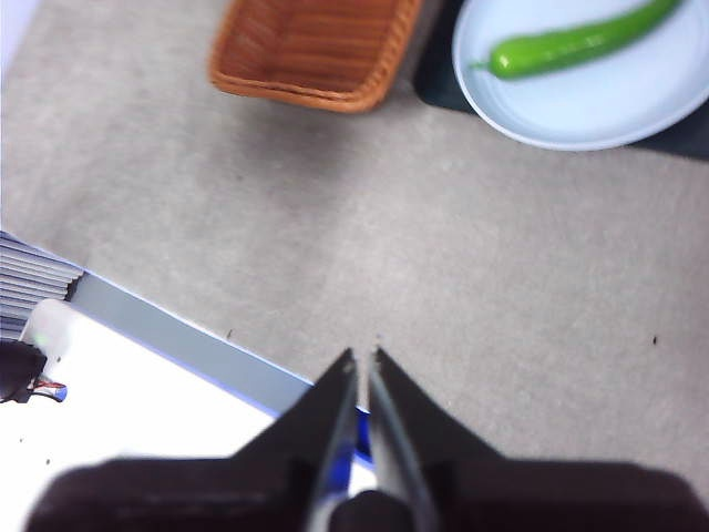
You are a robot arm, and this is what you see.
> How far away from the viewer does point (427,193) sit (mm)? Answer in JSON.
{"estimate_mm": 428}
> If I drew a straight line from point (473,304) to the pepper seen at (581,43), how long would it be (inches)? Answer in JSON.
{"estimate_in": 8.2}
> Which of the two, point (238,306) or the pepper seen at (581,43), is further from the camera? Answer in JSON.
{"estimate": "point (238,306)"}
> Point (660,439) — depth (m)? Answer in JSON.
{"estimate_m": 0.322}
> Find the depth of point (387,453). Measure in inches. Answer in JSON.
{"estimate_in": 3.9}
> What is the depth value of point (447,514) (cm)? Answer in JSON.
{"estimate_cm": 6.0}
